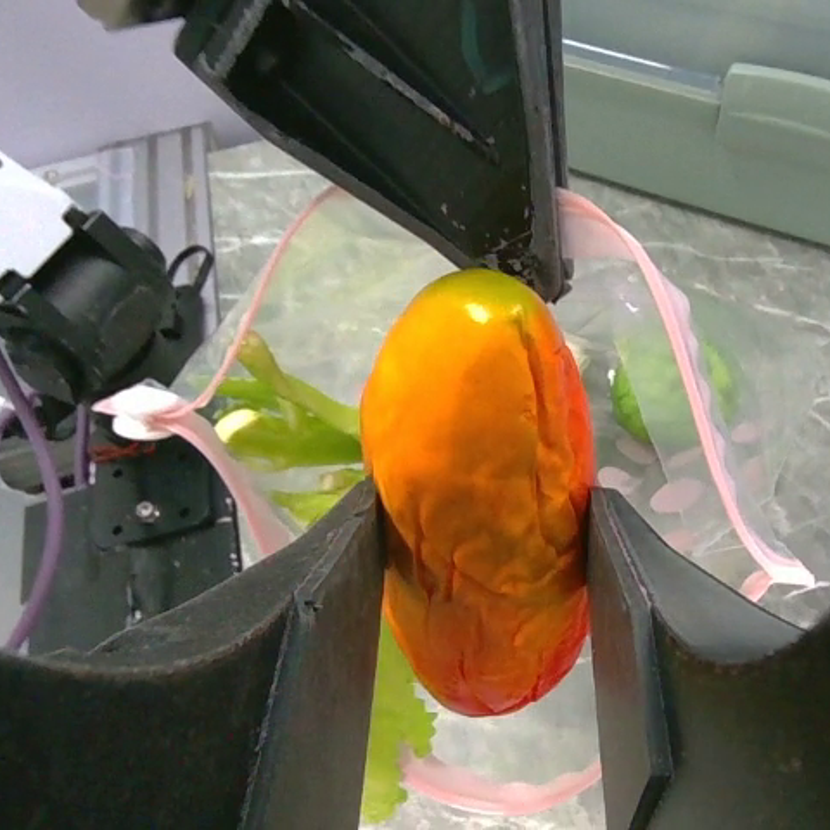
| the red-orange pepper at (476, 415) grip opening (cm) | 4 |
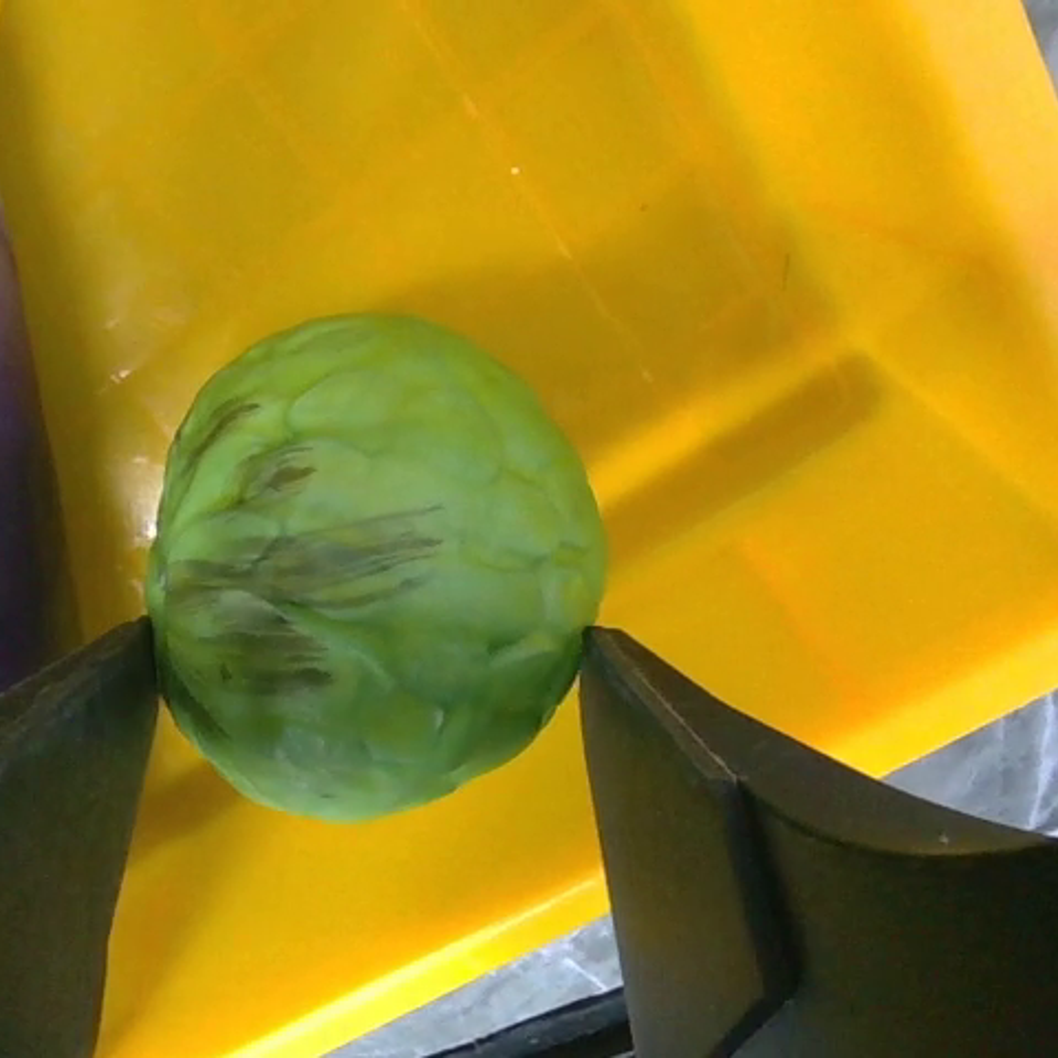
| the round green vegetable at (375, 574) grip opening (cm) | 6 |
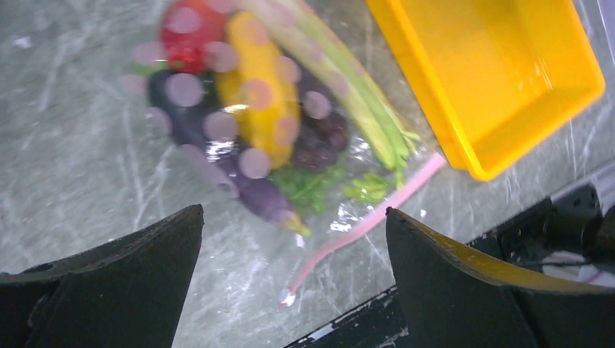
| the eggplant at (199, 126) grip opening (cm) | 4 |
